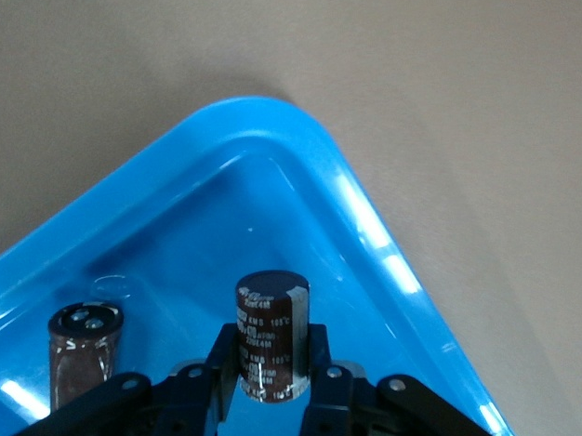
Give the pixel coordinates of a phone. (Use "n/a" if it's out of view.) n/a
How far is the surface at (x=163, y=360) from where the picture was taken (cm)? Close to 18.4 centimeters.
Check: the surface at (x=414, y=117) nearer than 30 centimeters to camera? Yes.
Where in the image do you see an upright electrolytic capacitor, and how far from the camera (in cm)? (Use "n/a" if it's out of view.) (x=271, y=335), 13.3 centimeters
